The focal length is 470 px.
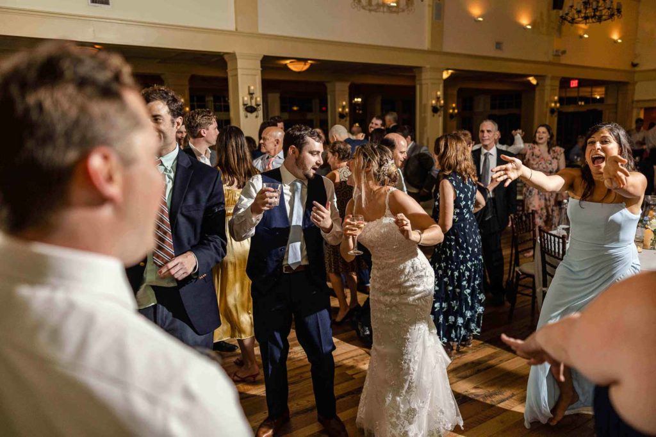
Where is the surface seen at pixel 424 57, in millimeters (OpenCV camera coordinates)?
(2247, -3740, 10859)

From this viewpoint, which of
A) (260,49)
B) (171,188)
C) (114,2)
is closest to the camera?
(171,188)

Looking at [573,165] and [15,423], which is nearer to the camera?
[15,423]

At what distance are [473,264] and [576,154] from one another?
28.9 ft

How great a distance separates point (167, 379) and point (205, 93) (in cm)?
1299

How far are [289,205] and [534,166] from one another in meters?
5.02

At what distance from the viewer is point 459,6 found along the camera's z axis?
36.6 ft

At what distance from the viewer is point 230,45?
839cm

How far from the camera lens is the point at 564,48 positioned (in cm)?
1360

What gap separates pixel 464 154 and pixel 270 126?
251 cm

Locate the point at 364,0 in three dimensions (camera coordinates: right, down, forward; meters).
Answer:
(0.77, -4.55, 9.72)

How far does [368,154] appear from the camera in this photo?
270cm

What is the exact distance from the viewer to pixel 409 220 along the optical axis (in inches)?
105

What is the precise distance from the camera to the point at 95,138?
56 centimetres

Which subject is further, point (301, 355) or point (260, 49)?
point (260, 49)

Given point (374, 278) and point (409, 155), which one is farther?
point (409, 155)

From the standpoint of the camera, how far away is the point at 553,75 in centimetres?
1359

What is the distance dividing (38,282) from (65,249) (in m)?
0.05

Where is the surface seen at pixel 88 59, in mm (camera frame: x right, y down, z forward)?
(-303, -201, 590)

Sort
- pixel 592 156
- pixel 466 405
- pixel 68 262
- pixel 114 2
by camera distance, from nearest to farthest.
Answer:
1. pixel 68 262
2. pixel 592 156
3. pixel 466 405
4. pixel 114 2

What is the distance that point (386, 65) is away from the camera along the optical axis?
10.6 metres

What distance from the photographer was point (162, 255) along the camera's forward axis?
6.11 feet

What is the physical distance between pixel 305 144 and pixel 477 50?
1071 centimetres
